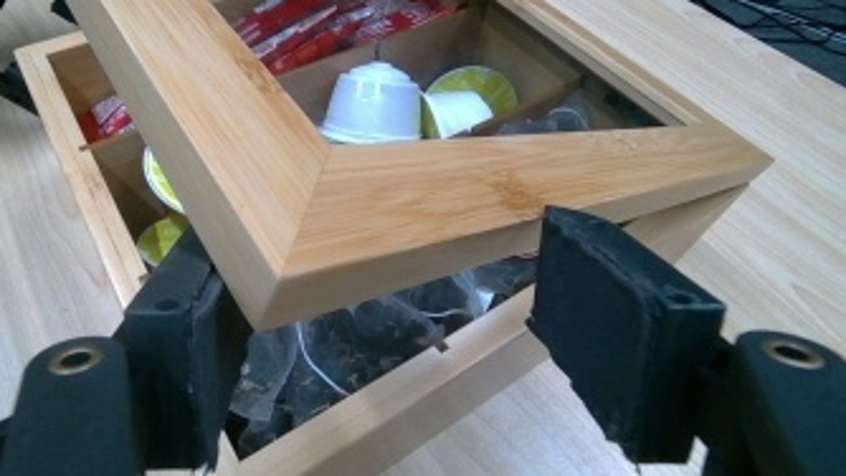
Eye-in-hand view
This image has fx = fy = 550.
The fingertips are 14.1 centimetres off the table.
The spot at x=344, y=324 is 6.4 centimetres above the table.
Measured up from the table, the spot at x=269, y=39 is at 6.6 centimetres.
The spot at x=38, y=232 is 0.0 centimetres above the table.
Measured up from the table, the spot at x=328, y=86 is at 6.3 centimetres.
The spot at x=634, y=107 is 7.5 centimetres above the table.
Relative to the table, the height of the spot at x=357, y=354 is 6.6 centimetres.
